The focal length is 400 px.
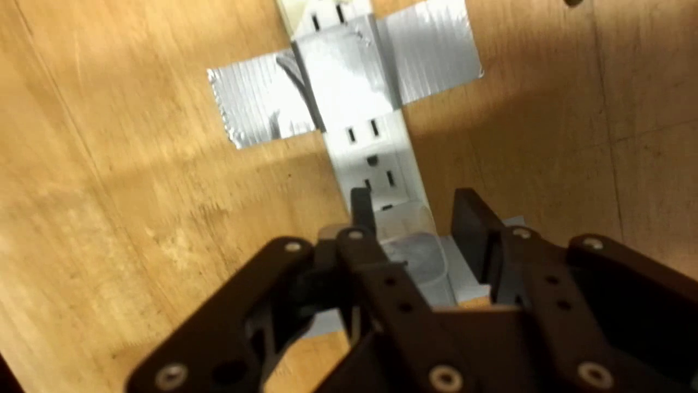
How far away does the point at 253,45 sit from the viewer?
0.23 metres

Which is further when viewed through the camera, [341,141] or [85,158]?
[85,158]

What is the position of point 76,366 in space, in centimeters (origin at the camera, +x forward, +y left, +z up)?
(30.8, 21.1, -12.9)

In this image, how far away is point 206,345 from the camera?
8.0 cm

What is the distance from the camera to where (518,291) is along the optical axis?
0.10 m

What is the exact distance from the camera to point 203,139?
246 millimetres

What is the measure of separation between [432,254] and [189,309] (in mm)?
192

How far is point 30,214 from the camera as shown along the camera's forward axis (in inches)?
10.77

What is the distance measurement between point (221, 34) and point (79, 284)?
20.4cm

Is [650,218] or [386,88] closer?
[386,88]

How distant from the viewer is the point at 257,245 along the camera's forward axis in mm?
263

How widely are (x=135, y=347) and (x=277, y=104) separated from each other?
8.37 inches

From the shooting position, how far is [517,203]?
23.9 cm

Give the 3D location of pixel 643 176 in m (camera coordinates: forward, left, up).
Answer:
(0.227, -0.166, 0.013)

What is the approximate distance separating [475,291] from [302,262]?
177 millimetres

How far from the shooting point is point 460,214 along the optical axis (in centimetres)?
17.1

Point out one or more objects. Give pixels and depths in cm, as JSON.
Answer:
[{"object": "adapter", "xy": [376, 145], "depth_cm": 21.0}, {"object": "table", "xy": [137, 219], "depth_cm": 26.7}]

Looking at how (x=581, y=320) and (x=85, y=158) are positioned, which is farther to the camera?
(x=85, y=158)
